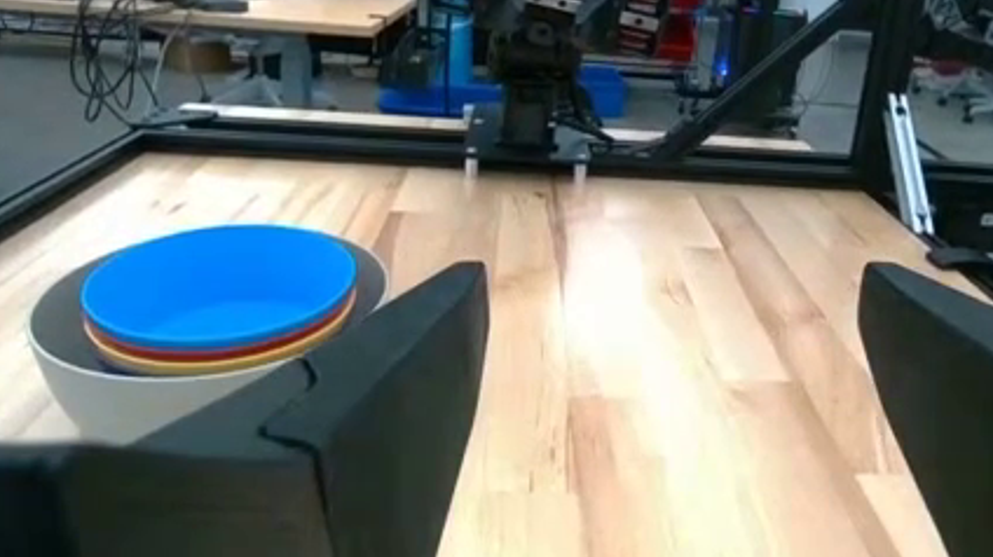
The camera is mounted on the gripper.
Input: How far left or right should I steer the arm to line up with the blue bowl at <233, 284>? In inches, please.
Output: That's 8.9 inches to the left.
Input: Quick check: fingertips to the yellow bowl at <132, 363>, along the approach axis, how far? In inches, please.
Output: Estimated 6.9 inches.
Input: Where's the yellow bowl at <132, 363> relative to the claw, left or right?
Output: For the yellow bowl at <132, 363>, it's left.
Input: In the wrist-mounted camera's picture, how far above or below the tool's aim does the yellow bowl at <132, 363> appear? In inches, please.
Output: Move 5.2 inches down.
Input: What distance separates the blue bowl at <233, 284> from the camera? In inches, please.
Output: Maybe 16.9 inches.
